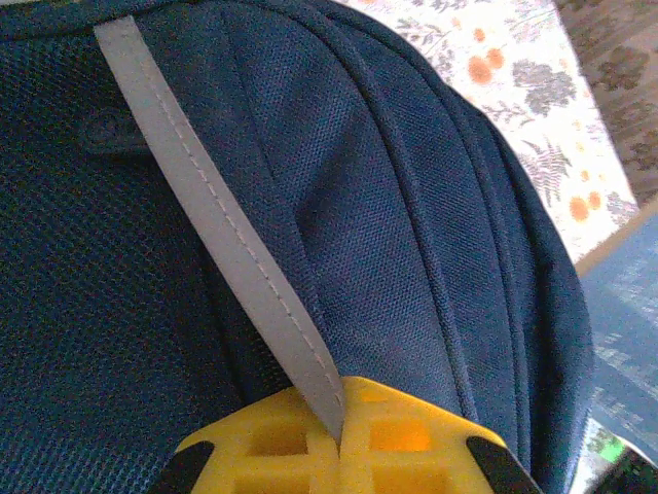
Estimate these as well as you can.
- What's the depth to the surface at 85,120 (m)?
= 0.077
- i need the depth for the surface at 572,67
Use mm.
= 606
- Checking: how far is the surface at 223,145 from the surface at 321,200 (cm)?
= 2.6
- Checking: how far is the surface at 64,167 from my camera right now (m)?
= 0.076
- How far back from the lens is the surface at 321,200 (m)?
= 0.096
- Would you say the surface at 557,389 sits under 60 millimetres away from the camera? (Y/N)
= N
